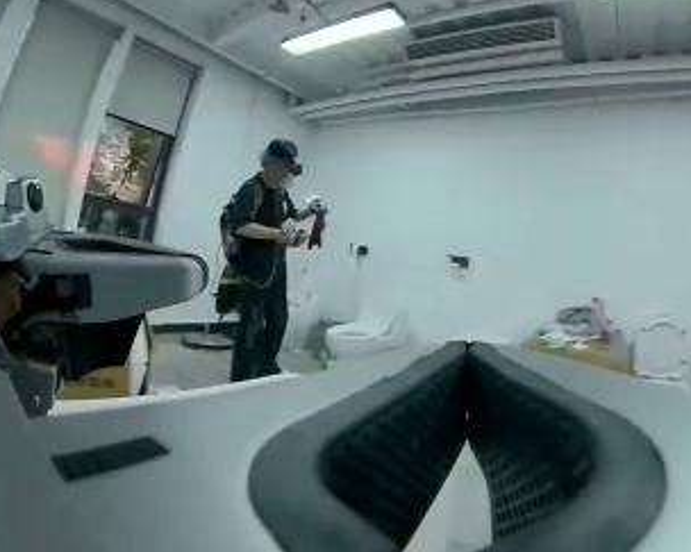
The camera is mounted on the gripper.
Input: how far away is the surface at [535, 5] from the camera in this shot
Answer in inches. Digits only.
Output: 61.8
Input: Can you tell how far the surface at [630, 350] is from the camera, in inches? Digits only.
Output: 70.5
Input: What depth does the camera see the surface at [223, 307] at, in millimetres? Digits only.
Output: 2625
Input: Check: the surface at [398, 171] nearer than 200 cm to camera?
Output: no
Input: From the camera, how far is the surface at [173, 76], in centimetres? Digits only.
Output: 311.1
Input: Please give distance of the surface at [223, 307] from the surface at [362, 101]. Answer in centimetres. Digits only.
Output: 219.6
